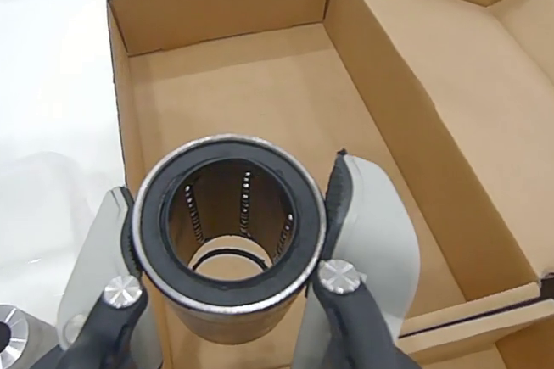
(1) Does the black-rimmed metal sleeve at (224,313) fit in 0.9 inches of space side to side?
Solution: no
